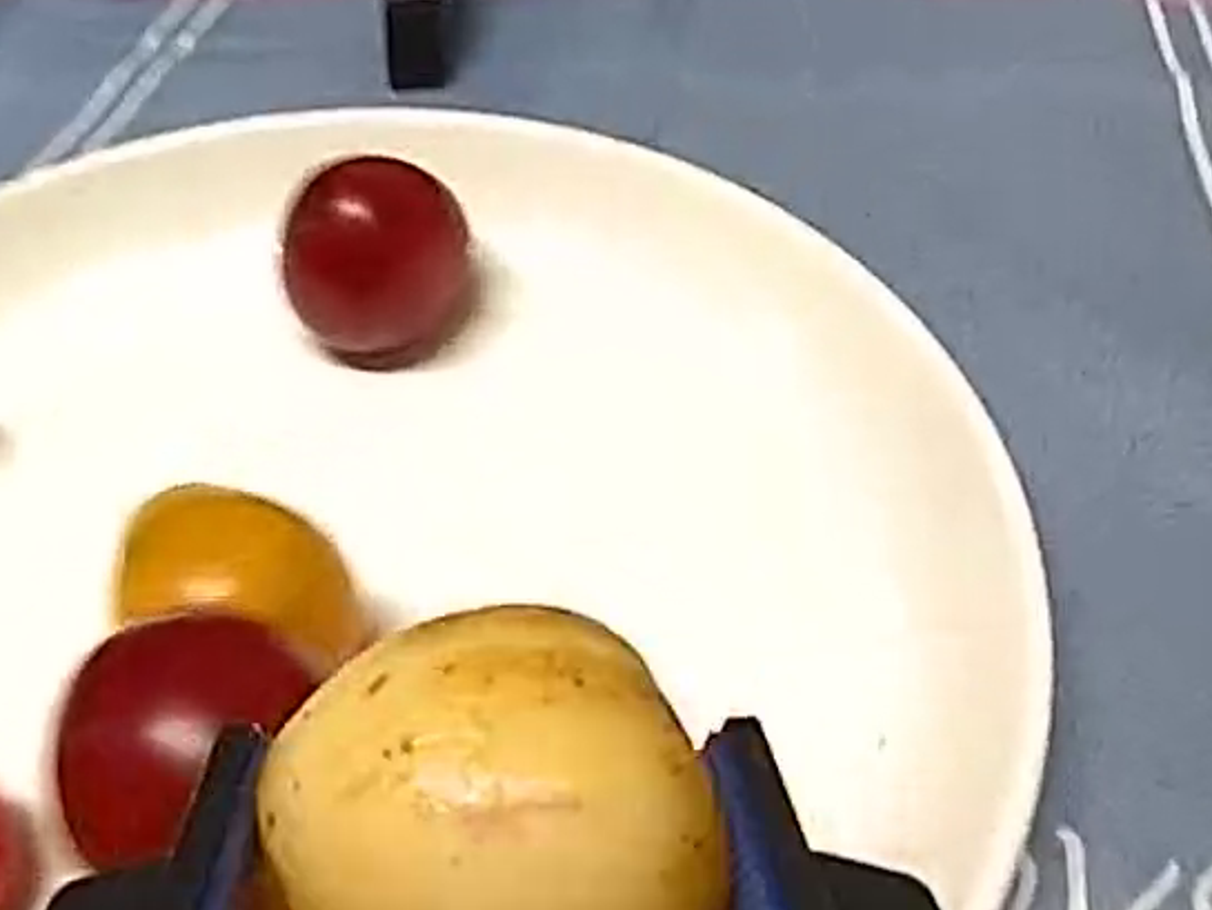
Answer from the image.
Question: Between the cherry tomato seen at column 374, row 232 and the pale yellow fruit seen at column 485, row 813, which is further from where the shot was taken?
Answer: cherry tomato

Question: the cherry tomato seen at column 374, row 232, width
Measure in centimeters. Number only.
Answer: 3.6

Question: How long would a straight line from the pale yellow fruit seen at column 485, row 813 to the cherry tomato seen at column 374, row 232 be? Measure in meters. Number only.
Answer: 0.175

